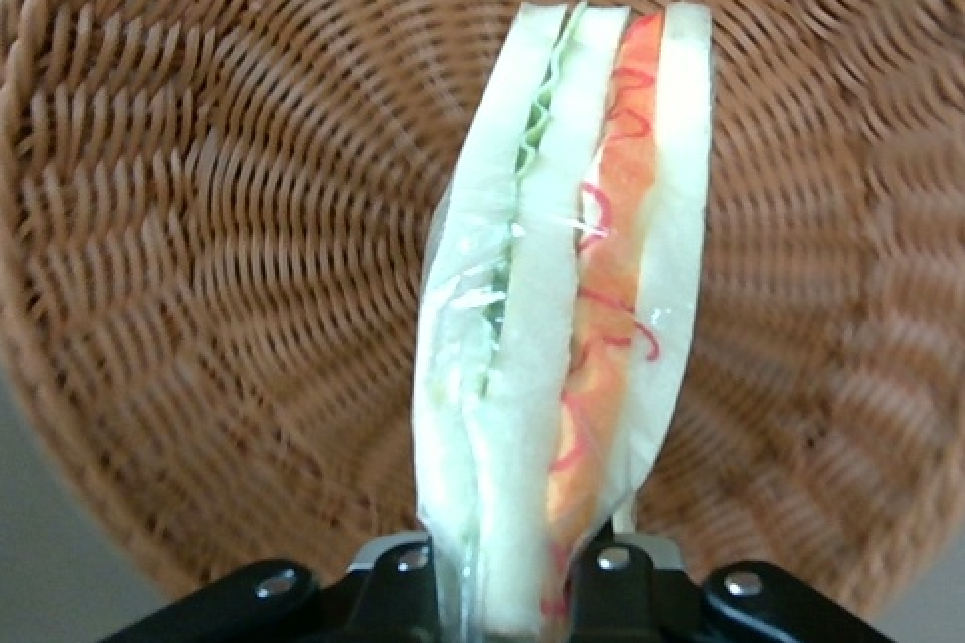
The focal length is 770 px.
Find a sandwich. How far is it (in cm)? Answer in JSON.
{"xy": [560, 343], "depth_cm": 12.9}
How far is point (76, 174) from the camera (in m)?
0.219
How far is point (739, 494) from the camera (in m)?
0.256
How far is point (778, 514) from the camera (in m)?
0.243
